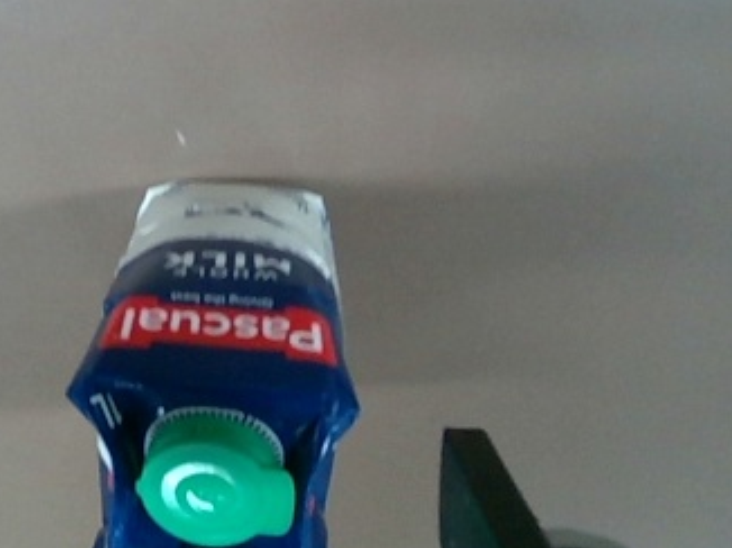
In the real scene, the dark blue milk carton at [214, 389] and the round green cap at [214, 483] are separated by 2.0 cm, point to point.
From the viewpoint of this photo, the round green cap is 19.2 cm away.
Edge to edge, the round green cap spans 3.3 cm.
